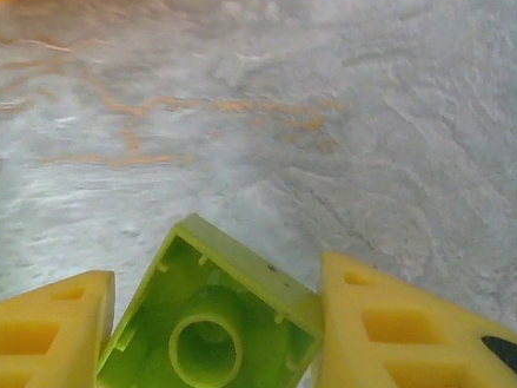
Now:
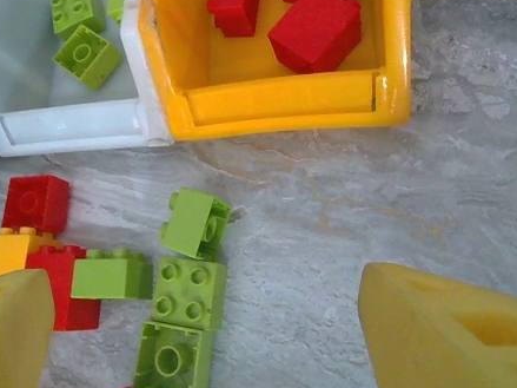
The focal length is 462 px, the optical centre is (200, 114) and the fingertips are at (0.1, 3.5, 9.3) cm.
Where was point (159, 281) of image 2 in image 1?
out of view
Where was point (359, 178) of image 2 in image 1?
[178, 57]
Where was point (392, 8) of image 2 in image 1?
out of view
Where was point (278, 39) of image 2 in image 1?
out of view
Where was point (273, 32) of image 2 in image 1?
out of view
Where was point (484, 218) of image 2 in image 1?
[389, 82]
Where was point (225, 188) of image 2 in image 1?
out of view
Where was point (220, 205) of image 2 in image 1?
out of view
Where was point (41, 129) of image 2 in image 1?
out of view
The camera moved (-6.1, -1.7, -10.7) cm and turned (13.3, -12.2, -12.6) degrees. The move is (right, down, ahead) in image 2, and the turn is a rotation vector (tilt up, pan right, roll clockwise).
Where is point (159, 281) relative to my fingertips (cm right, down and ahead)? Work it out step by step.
Same point in image 1: out of view, so can't triangulate
Depth ~ 23.4 cm
Right of the camera = (x - centre x) * depth / focal length = (159 - 200) * 23.4 / 462 = -2.1 cm
Down from the camera = (y - centre y) * depth / focal length = (281 - 114) * 23.4 / 462 = 8.5 cm
From the fingertips = (right, down, depth) - fingertips = (-2.1, 8.5, 23.4) - (0.1, 3.5, 9.3) = (-2.2, 5.0, 14.1) cm
Would closing now pinch that exact spot? no
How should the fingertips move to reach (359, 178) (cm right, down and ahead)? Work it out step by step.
Same point in image 1: (178, 57)
Lens distortion: small
With the camera's turn undone = (178, 57) rotated by (-13.3, 12.2, 12.6) degrees = (278, 172)
Shift in x = 278 - 359 = -81 px
Pixels from centre = 278 - 200 = 78 px
Depth = (focal length * move right - pixels from centre * move ahead) / shift = (462 * (-6.1) - 78 * (-10.7)) / (-81) = (-2818.2 - (-834.6)) / (-81) = -1983.6 / (-81) = 24.5 cm
Right of the camera = (x - centre x) * depth / focal length = (359 - 200) * 24.5 / 462 = 8.4 cm
Down from the camera = (y - centre y) * depth / focal length = (178 - 114) * 24.5 / 462 = 3.4 cm
From the fingertips = (right, down, depth) - fingertips = (8.4, 3.4, 24.5) - (0.1, 3.5, 9.3) = (8.3, -0.1, 15.2) cm
Would closing now pinch that exact spot? no
